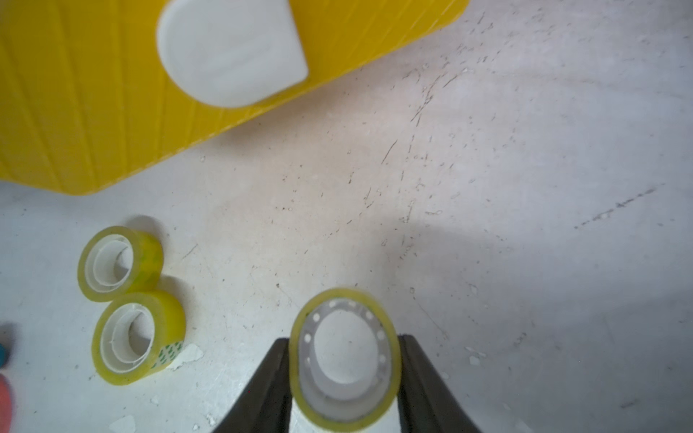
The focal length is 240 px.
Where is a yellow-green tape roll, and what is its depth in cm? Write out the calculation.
Location: (121, 260)
Endpoints: (109, 227), (127, 292)
Apparent size = sqrt((127 - 109)**2 + (292 - 227)**2) = 67 px
True size ~ 4.5 cm
Distance from the camera = focal length * true size / apparent size = 240 * 4.5 / 67 = 16.1 cm
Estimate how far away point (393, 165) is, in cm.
17.1
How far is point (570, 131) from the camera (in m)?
0.16
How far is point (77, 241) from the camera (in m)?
0.19
